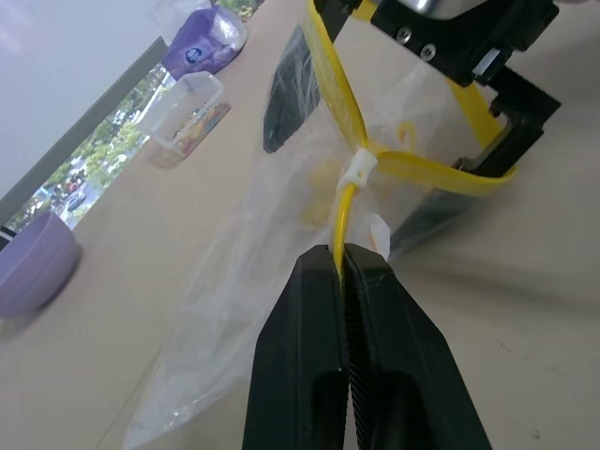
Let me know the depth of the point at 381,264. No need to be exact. 0.08 metres from the camera.
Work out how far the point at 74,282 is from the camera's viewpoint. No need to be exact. It's 0.34 metres away.
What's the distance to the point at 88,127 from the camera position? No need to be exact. 0.66 metres, roughly.
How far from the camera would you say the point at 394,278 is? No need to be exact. 0.08 metres, roughly.
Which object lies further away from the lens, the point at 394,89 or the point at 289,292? My answer is the point at 394,89.
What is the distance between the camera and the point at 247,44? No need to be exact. Maybe 0.51 metres.
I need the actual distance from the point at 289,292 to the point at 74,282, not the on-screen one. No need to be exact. About 0.34 metres, straight-line.
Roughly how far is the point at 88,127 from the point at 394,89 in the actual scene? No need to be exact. Approximately 0.61 metres.
